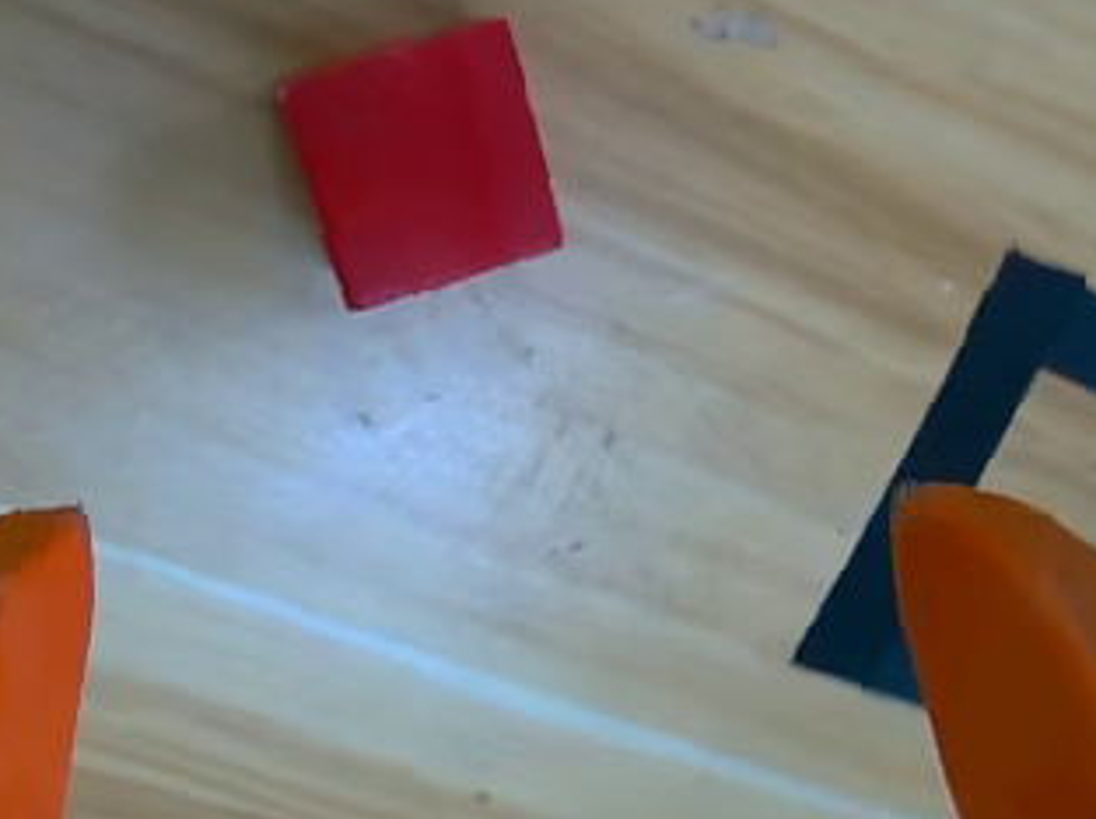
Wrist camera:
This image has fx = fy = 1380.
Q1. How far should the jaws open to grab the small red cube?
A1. Around 4 cm across.

